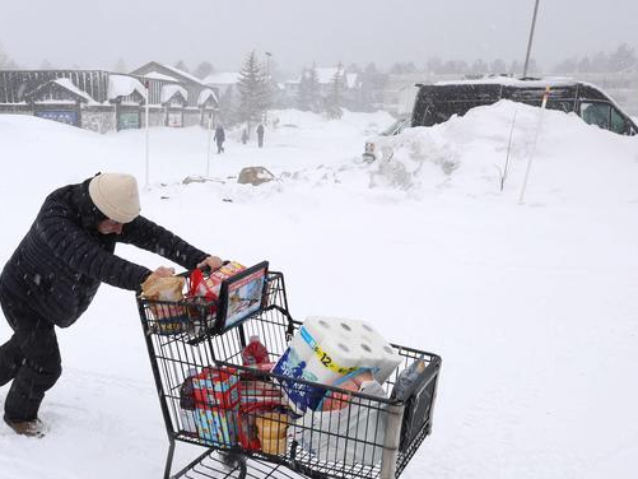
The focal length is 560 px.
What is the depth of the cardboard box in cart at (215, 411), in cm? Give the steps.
Endpoints: (215, 367), (215, 444)
Real size ≈ 35.6 cm
Size in pixels = 444 − 367 = 77 px
Distance from the camera = focal length × real size ÷ size in pixels = 560 × 35.6 ÷ 77 = 258.9 cm
